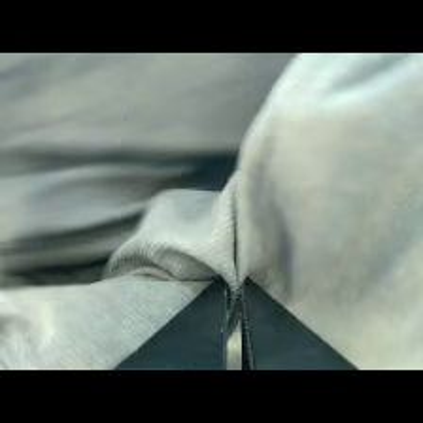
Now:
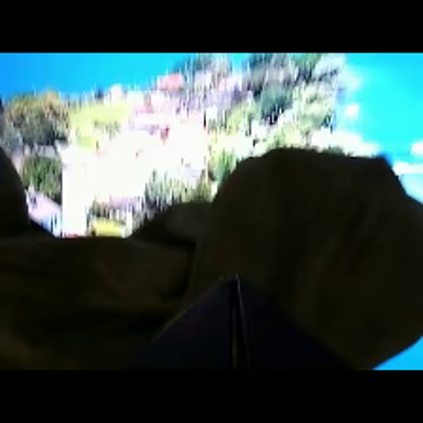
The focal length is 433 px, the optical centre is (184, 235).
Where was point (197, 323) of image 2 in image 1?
on the gripper
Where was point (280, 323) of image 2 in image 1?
on the gripper
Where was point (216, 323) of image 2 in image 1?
on the gripper
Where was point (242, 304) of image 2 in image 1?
on the gripper
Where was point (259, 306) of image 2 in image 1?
on the gripper
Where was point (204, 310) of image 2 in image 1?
on the gripper
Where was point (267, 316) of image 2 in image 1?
on the gripper
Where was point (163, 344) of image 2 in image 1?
on the gripper
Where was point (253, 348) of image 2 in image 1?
on the gripper
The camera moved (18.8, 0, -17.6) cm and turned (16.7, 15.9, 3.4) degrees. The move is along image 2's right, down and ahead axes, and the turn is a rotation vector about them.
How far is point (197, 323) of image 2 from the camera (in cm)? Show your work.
In image 1: it moves with the camera, so can't triangulate
Depth by eye ≈ 12.2 cm
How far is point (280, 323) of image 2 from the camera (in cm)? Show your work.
In image 1: it moves with the camera, so can't triangulate
Depth by eye ≈ 12.2 cm
